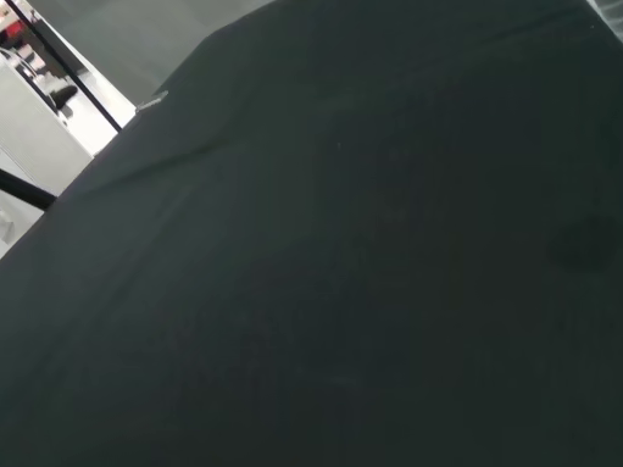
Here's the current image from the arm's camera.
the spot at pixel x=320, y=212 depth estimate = 0.41 m.
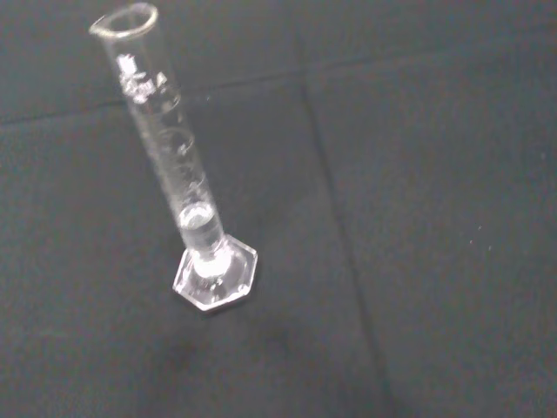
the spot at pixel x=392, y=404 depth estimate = 0.31 m.
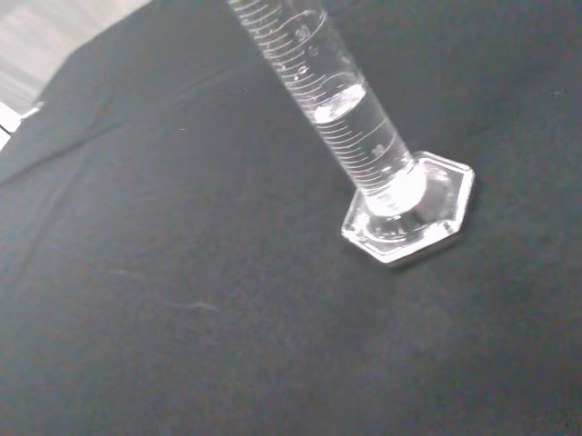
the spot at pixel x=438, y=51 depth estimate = 0.32 m.
